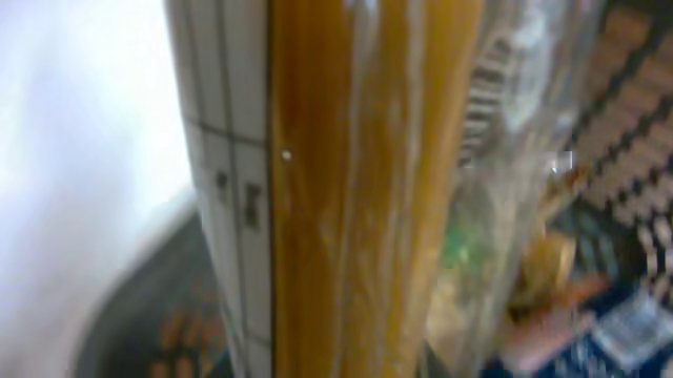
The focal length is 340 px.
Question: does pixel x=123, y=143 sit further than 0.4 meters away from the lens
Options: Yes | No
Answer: No

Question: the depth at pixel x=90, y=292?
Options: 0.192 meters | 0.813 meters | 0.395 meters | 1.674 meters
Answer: 0.395 meters

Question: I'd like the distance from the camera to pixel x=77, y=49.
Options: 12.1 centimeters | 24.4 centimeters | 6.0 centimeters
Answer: 24.4 centimeters

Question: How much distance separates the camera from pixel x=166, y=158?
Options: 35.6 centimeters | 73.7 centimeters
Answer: 35.6 centimeters

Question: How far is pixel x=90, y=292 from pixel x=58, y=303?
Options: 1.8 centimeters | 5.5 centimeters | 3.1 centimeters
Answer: 3.1 centimeters

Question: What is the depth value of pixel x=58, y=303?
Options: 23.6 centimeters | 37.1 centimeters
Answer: 37.1 centimeters

